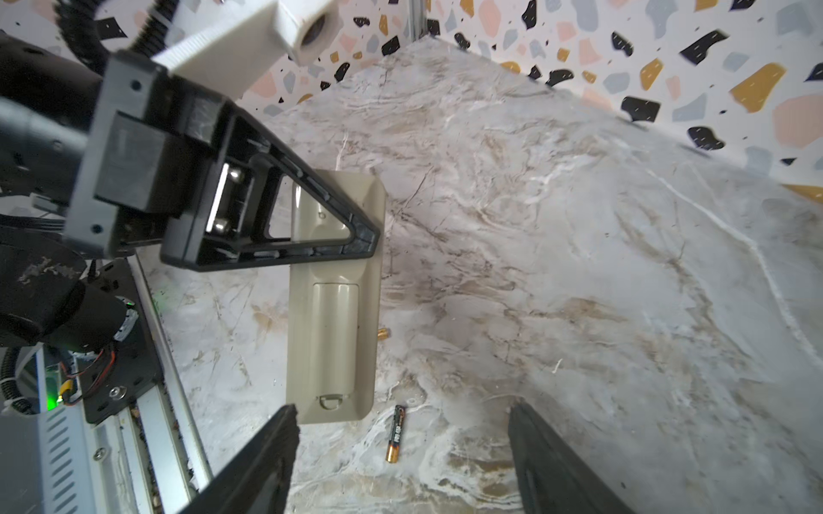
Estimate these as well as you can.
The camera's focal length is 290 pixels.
For the fingers to point straight at the battery seen at <392, 452>, how much horizontal and vertical travel is needed? (in inches) Answer: left 0.3in and down 7.0in
how far till the fingertips are even with the battery seen at <392, 452>
(in inches) Answer: 3.7in
